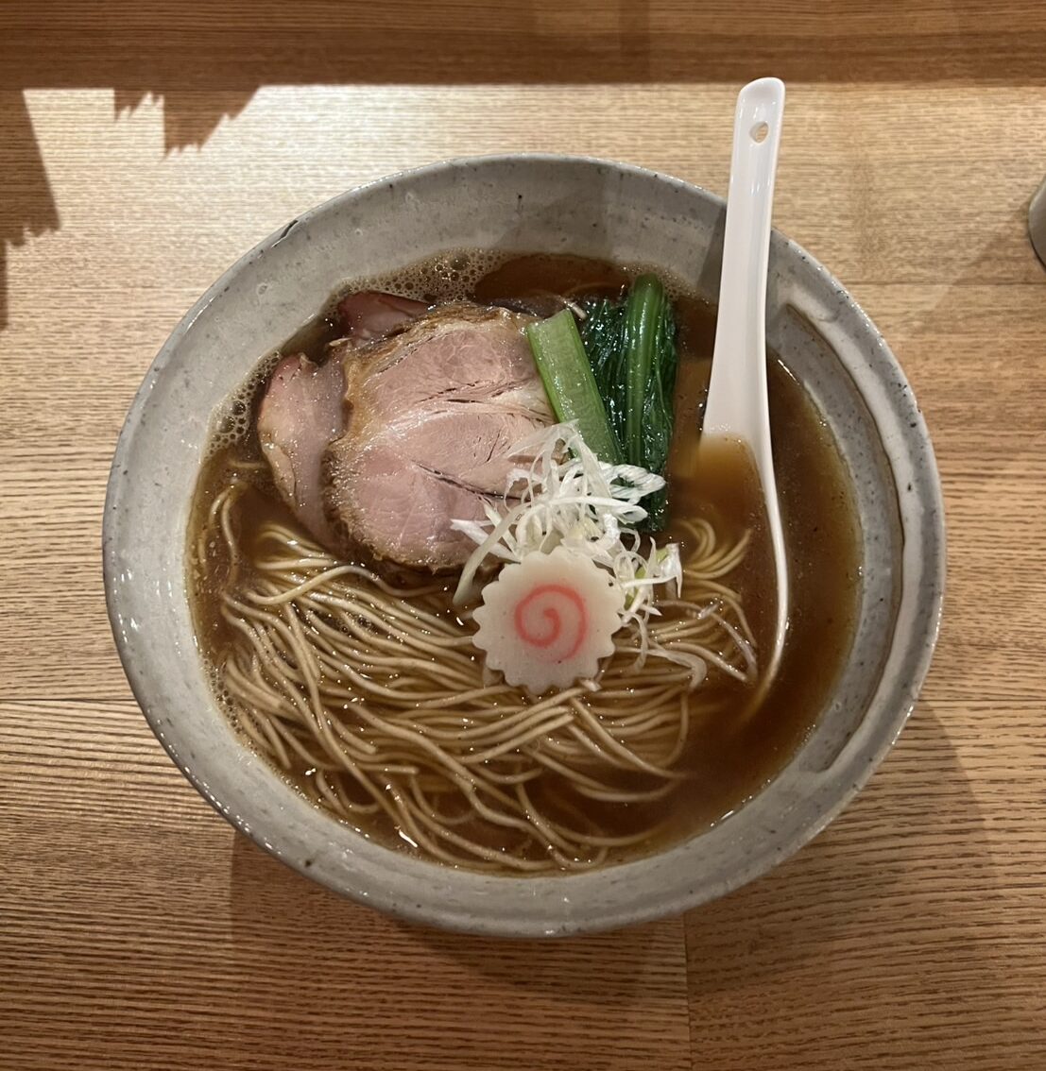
The direct distance between the white ceramic spoon @ [750, 318] and the green leafy vegetable @ [638, 376] works out to 0.033 metres.
When the chashu pork slice @ [430, 433] and the surface at [482, 129] are compared by distance to the camera, the closer is the chashu pork slice @ [430, 433].
The distance between the lens and the white ceramic spoon @ [750, 318] is 0.298 metres.
